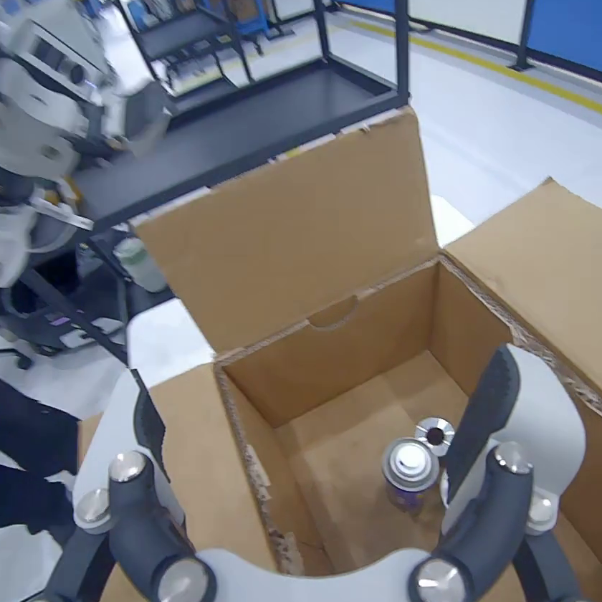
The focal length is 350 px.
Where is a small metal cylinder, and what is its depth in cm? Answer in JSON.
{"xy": [411, 467], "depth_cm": 26.7}
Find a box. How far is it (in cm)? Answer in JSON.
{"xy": [312, 270], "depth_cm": 29.7}
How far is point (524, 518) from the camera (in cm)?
6.9
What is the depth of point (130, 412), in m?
0.095
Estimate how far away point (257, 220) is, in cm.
26.5
